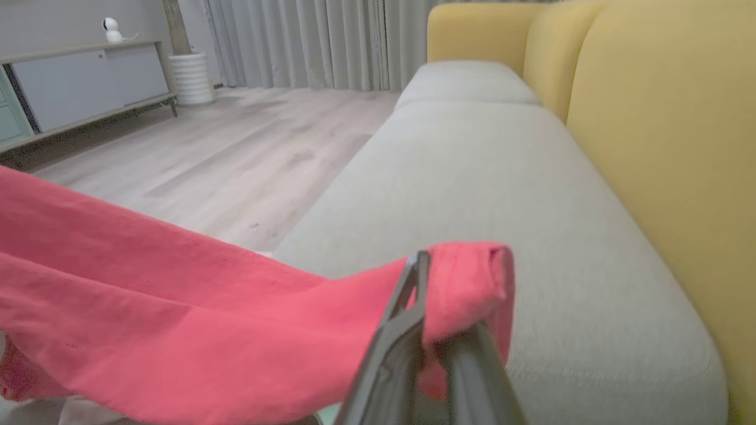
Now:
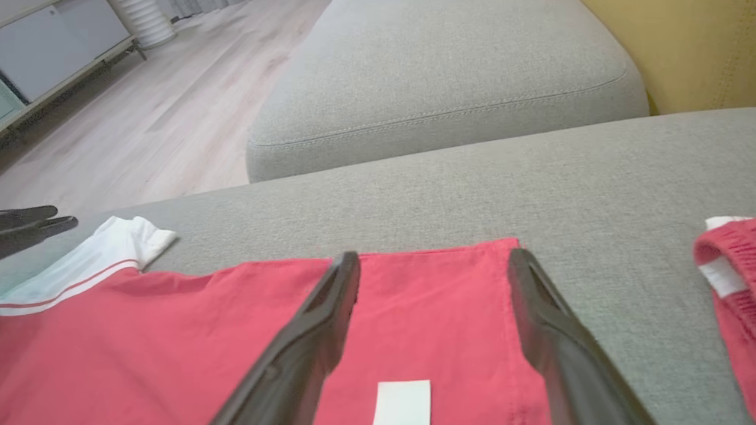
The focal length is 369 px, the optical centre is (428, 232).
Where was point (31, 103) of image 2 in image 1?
[41, 133]
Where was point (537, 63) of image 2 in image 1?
[608, 328]
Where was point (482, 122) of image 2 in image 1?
[534, 393]
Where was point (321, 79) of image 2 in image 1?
[344, 264]
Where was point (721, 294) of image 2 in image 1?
out of view
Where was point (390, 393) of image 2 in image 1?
out of view
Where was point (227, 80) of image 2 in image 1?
[246, 163]
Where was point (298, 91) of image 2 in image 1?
[313, 272]
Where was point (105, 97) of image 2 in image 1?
[120, 144]
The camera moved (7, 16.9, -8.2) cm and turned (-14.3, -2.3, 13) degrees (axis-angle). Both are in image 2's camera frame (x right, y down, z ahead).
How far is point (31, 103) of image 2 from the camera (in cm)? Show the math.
Match in image 1: (41, 133)
Lens distortion: too large to triangulate
Depth ≈ 169.1 cm
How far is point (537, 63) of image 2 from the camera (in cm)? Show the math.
Match in image 1: (608, 328)
Lens distortion: small
Without the rotation = (608, 328) rotated by (14.3, 2.3, -13) degrees = (630, 191)
Shift in y = 191 - 63 = 128 px
Pixels from centre = 191 - 232 = -41 px
Depth = (focal length × move down - pixels from centre × move ahead) / shift = (369 × 16.9 - (-41) × (-8.2)) / 128 = (6236.1 - 336.2) / 128 = 5899.9 / 128 = 46.1 cm
